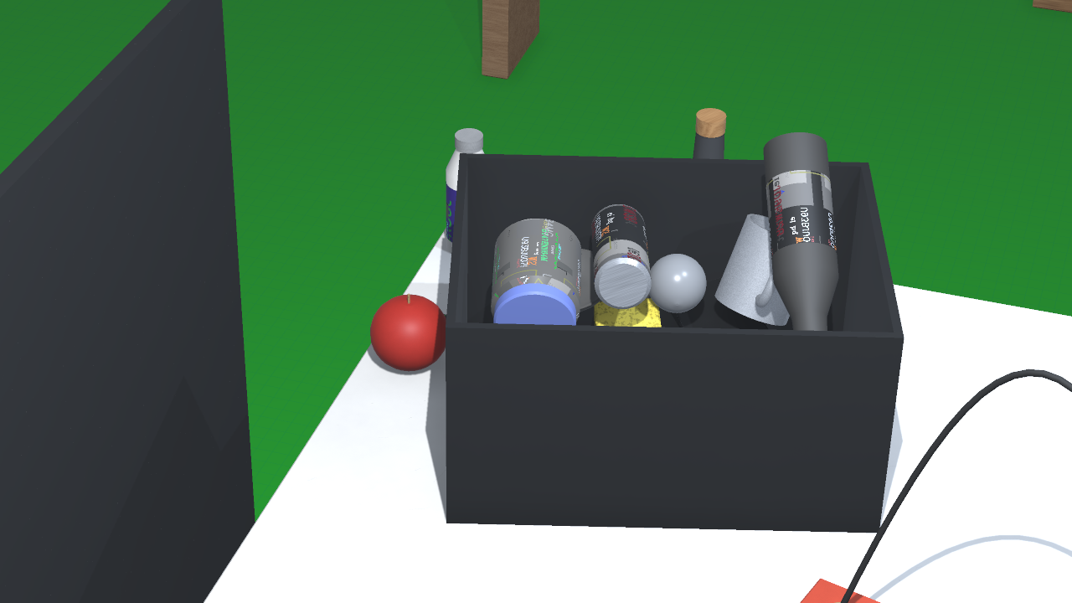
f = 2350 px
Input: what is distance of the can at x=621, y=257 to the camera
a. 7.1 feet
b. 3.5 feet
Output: a. 7.1 feet
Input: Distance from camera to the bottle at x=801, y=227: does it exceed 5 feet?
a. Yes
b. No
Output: a. Yes
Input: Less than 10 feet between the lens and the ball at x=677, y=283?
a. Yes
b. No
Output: a. Yes
